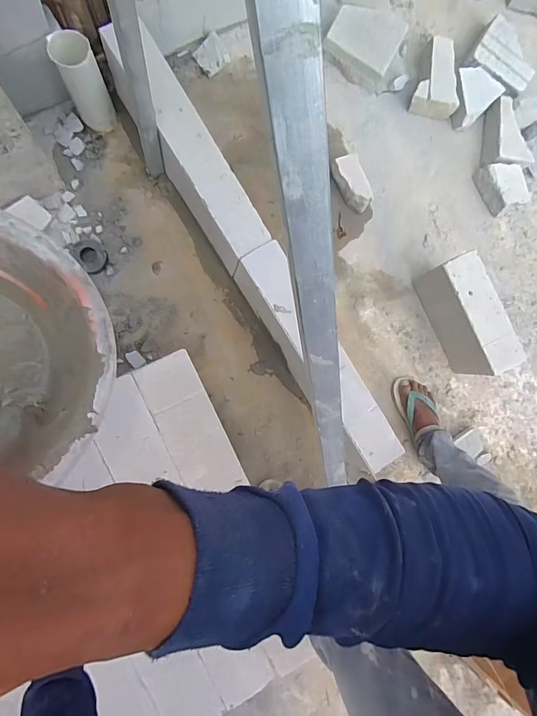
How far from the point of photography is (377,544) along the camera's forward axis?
0.160 meters

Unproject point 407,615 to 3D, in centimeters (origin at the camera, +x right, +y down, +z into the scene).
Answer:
(5.5, 10.2, 16.2)

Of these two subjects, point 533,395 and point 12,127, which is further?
point 533,395

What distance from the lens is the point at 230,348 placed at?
1122 mm

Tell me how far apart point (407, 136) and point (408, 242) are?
0.309 m

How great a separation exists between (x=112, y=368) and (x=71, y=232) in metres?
0.859

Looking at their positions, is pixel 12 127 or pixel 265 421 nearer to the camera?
pixel 12 127

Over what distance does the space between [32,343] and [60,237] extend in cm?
73.1

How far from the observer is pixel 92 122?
1.019 m

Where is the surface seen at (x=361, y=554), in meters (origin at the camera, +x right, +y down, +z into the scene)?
(0.035, 0.074, 0.155)

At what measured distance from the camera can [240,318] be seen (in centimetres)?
112.6

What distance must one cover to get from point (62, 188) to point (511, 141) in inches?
49.70

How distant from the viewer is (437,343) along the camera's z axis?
47.13 inches

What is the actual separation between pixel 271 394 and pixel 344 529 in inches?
38.16

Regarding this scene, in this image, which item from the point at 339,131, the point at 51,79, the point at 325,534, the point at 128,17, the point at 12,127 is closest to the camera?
the point at 325,534

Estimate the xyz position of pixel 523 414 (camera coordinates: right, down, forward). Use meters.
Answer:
(0.773, 0.172, 1.240)

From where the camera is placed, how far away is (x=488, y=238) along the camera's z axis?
1253 millimetres

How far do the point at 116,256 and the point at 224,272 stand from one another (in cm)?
28.2

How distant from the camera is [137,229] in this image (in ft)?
3.563

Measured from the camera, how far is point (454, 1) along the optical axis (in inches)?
49.18

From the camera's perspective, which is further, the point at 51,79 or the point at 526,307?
the point at 526,307

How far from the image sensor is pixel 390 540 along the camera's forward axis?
6.47 inches

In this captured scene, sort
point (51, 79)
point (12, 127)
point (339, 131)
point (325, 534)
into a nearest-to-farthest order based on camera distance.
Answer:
1. point (325, 534)
2. point (12, 127)
3. point (51, 79)
4. point (339, 131)
